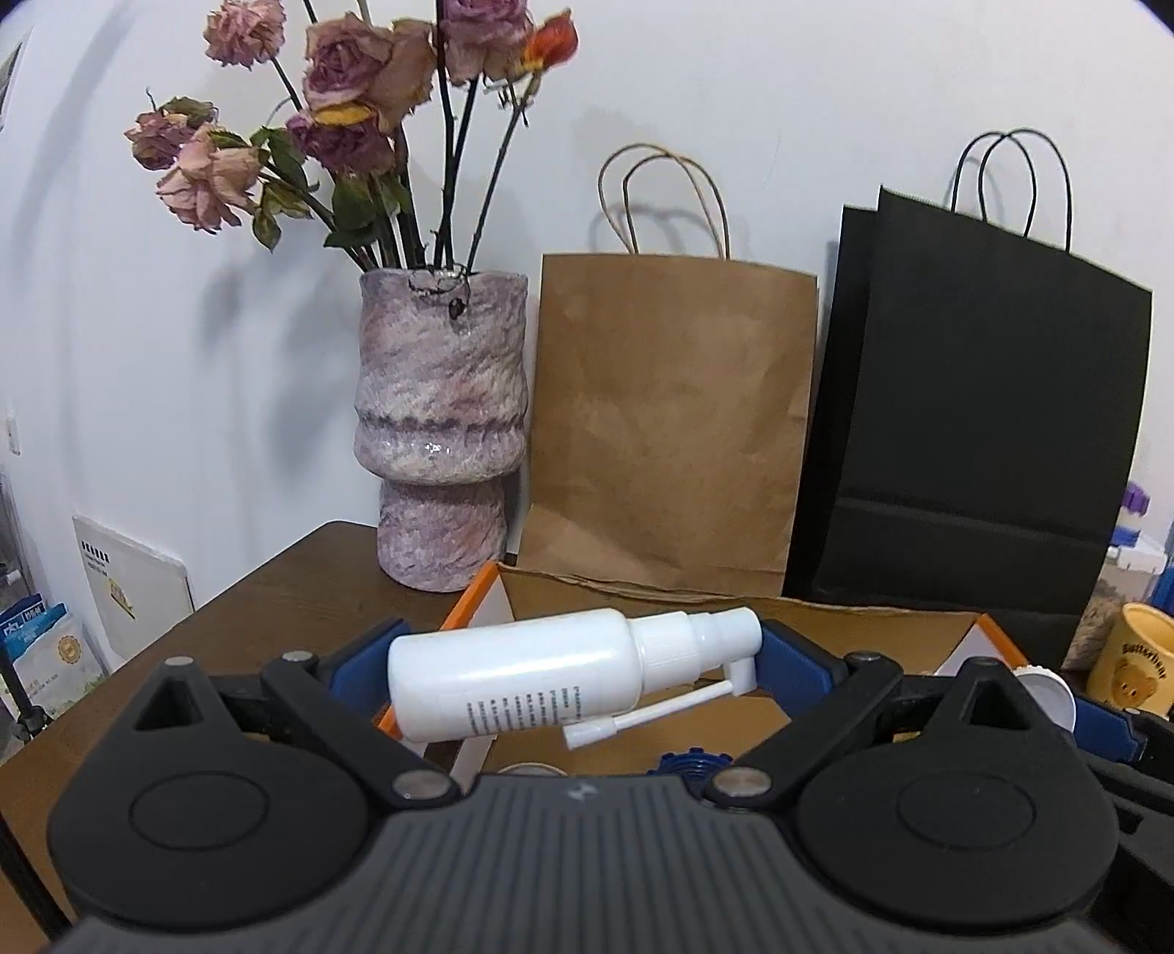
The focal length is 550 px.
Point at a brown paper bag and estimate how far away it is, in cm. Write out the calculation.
Position in the image: (668, 419)
Edges: (537, 356), (810, 381)
Apparent size = √((810 − 537)² + (381 − 356)²) = 274 px
Real size ≈ 20.2 cm
Depth = focal length × real size ÷ apparent size = 550 × 20.2 ÷ 274 = 40.5 cm
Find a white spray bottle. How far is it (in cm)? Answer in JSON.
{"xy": [529, 672], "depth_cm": 11.6}
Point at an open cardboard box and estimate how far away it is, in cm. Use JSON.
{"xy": [871, 632], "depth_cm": 30.3}
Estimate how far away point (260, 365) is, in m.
0.52
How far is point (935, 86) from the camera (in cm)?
29.4
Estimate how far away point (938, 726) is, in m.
0.07
